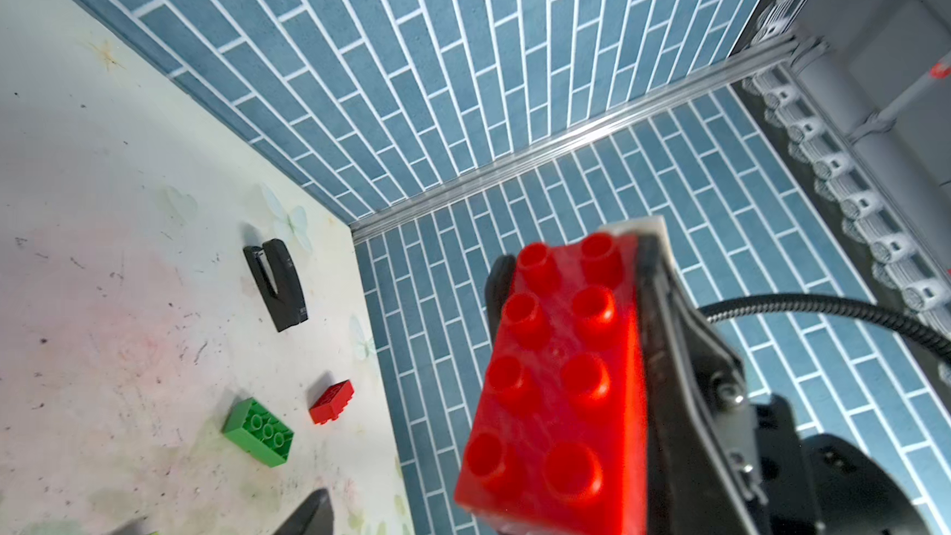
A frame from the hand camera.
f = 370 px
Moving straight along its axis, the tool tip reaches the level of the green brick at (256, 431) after 18.8 centimetres.
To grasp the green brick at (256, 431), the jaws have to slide left.
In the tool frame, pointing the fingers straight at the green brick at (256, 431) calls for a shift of 19.9 centimetres left and 18.5 centimetres down.
